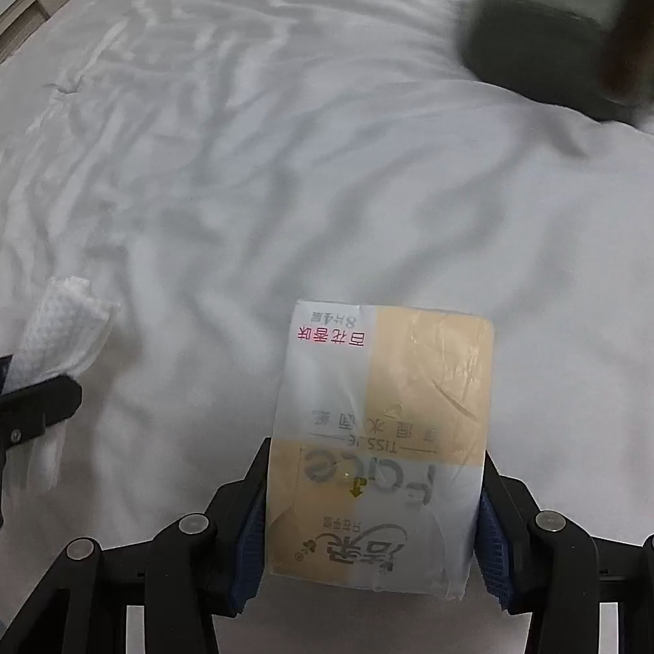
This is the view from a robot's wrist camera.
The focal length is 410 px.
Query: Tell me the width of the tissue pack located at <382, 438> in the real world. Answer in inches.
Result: 1.8
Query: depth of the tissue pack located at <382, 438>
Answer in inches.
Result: 3.3
